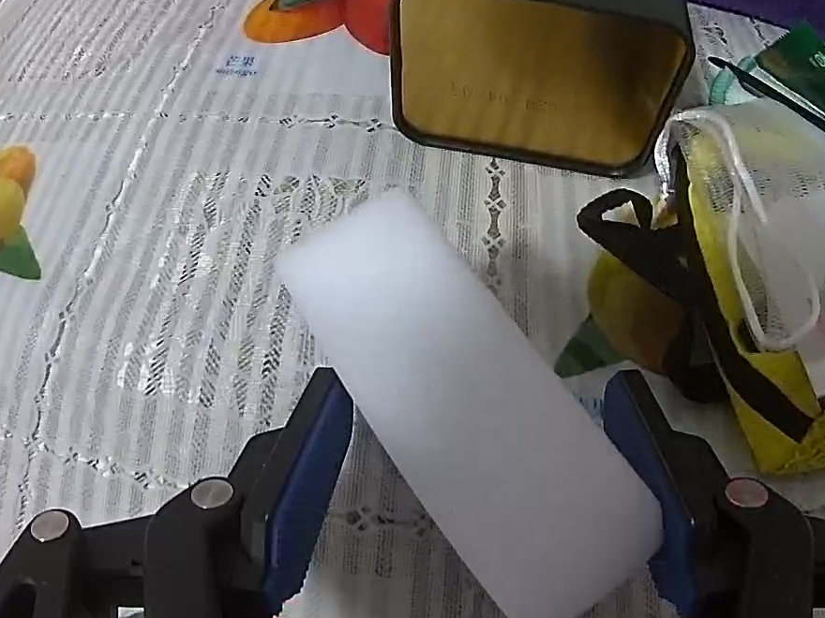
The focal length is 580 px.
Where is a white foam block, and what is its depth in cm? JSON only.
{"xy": [535, 500], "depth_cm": 8.0}
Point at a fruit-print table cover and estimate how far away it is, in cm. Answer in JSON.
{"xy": [56, 314], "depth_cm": 13.8}
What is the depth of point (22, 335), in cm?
13.2
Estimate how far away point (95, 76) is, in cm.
19.2
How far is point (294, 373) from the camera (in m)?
0.138
